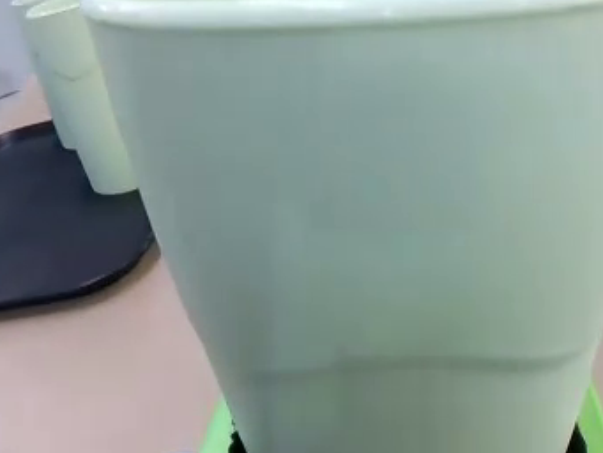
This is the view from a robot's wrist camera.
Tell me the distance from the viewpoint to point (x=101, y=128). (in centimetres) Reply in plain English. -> About 47.6 cm from the camera.
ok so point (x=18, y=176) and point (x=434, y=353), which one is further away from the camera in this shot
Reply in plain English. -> The farther one is point (x=18, y=176).
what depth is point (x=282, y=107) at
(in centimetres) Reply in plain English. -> Around 5.8 cm.
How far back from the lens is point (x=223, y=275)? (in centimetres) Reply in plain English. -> That's 7.6 cm.
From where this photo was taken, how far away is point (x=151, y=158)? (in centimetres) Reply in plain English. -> Point (x=151, y=158) sits about 7.1 cm away.
